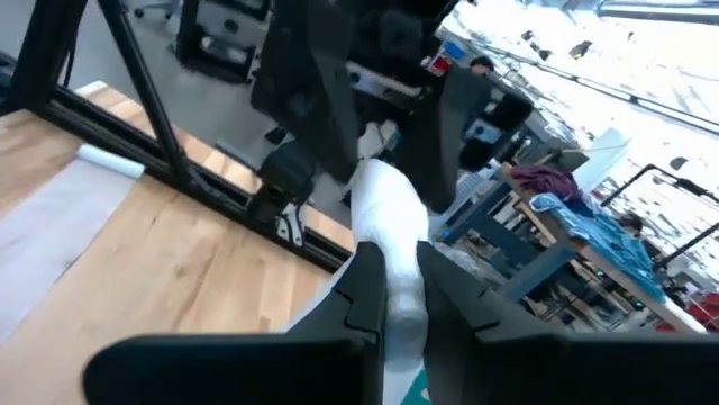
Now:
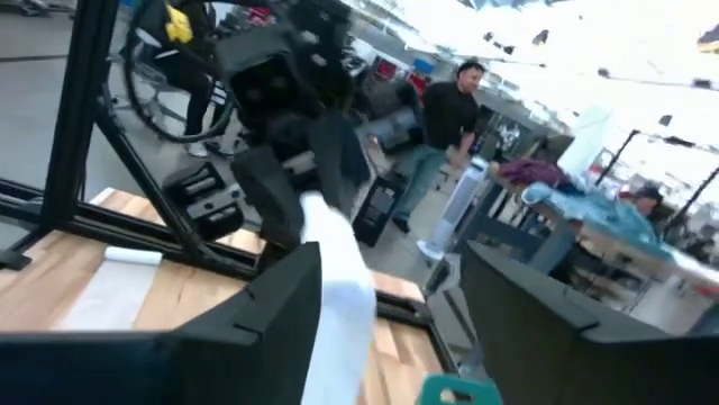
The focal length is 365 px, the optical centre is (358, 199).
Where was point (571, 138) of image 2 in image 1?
[586, 158]
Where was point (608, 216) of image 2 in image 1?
[612, 242]
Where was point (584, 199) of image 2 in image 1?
[590, 220]
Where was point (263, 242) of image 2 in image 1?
[259, 182]
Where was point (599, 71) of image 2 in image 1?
[631, 97]
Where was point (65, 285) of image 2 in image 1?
[22, 173]
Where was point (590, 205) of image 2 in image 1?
[595, 227]
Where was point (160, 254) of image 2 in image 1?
[141, 167]
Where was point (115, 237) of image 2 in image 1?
[93, 136]
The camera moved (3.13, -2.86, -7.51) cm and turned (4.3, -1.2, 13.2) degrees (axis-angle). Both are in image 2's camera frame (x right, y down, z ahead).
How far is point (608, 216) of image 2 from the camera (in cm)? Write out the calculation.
Match in image 1: (612, 242)
Lens distortion: small
With the camera's turn undone = (612, 242) rotated by (-4.3, 1.2, -13.2) degrees = (631, 209)
Shift in x = 631 - 608 = 23 px
Pixels from centre = 631 - 358 = 273 px
Depth = (focal length · move right - pixels from centre · move ahead) / shift = (365 · 3.13 - 273 · (-7.51)) / 23 = (1142.45 - (-2050.23)) / 23 = 3192.68 / 23 = 138.8 cm
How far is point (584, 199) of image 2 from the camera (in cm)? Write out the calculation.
Match in image 1: (590, 220)
Lens distortion: small
With the camera's turn undone = (590, 220) rotated by (-4.3, 1.2, -13.2) degrees = (603, 192)
Shift in x = 603 - 584 = 19 px
Pixels from centre = 603 - 358 = 245 px
Depth = (focal length · move right - pixels from centre · move ahead) / shift = (365 · 3.13 - 245 · (-7.51)) / 19 = (1142.45 - (-1839.95)) / 19 = 2982.4 / 19 = 157.0 cm
